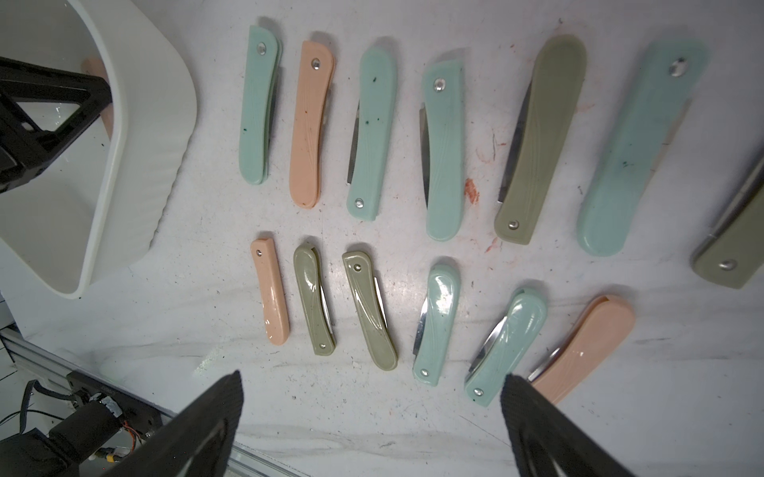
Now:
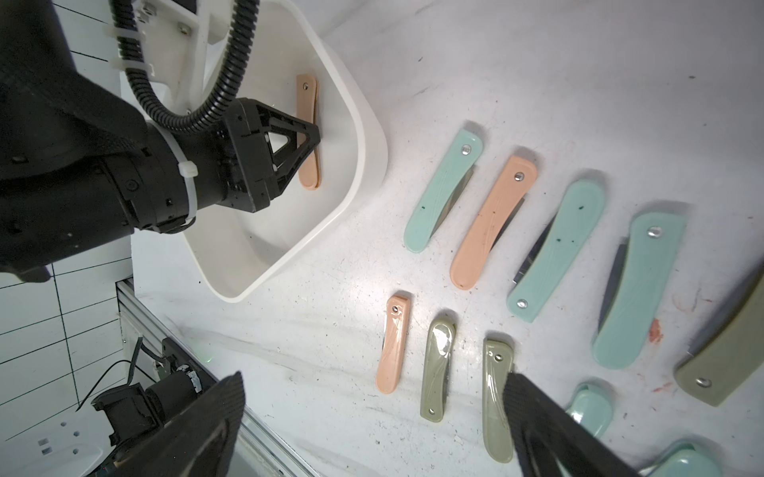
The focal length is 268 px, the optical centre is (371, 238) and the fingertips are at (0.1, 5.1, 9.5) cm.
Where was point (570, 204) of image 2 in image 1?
[364, 79]
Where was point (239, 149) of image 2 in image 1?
out of view
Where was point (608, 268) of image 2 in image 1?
[419, 140]
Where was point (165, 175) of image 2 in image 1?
out of view
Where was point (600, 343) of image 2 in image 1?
[430, 220]
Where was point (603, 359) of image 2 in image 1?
[436, 234]
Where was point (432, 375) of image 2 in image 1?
[310, 309]
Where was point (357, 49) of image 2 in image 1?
out of view
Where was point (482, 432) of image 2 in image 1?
[368, 348]
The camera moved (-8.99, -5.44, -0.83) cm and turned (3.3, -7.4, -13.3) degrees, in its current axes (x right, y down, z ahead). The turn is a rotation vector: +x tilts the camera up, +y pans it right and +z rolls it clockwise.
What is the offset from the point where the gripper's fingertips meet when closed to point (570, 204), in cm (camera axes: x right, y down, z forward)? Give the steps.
Match in image 1: (364, 79)
Lens distortion: small
Without the rotation = (364, 79) rotated by (-3.3, 7.4, 13.3) degrees = (433, 104)
Disparity in x = 433 - 570 = -137 px
Pixels from centre = 433 - 371 = 62 px
Depth = (focal length * move right - pixels from centre * move ahead) / disparity = (268 * (-8.99) - 62 * (-0.83)) / (-137) = (-2409.32 - (-51.46)) / (-137) = -2357.86 / (-137) = 17.2 cm
Right of the camera = (x - centre x) * depth / focal length = (570 - 371) * 17.2 / 268 = 12.8 cm
Down from the camera = (y - centre y) * depth / focal length = (204 - 238) * 17.2 / 268 = -2.2 cm
Offset = (right, down, depth) - fingertips = (12.8, -2.2, 17.2) - (0.1, 5.1, 9.5) = (12.7, -7.3, 7.7) cm
If I closed now, would that point be between the fingertips? no
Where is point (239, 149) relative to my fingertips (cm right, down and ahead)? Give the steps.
Match in image 1: out of view, so can't triangulate
Depth ~ 16.7 cm
Right of the camera ~ -8.2 cm
Down from the camera ~ -5.2 cm
Offset = (right, down, depth) - fingertips = (-8.2, -5.2, 16.7) - (0.1, 5.1, 9.5) = (-8.3, -10.3, 7.2) cm
If I closed now, would that point be between the fingertips? no
